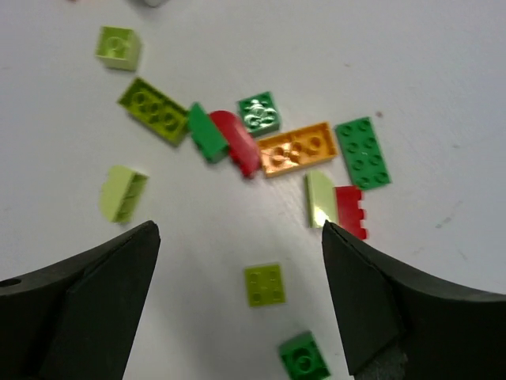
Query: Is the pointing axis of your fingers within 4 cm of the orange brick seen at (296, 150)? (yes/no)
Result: no
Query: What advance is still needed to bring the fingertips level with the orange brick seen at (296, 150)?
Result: 12.3 cm
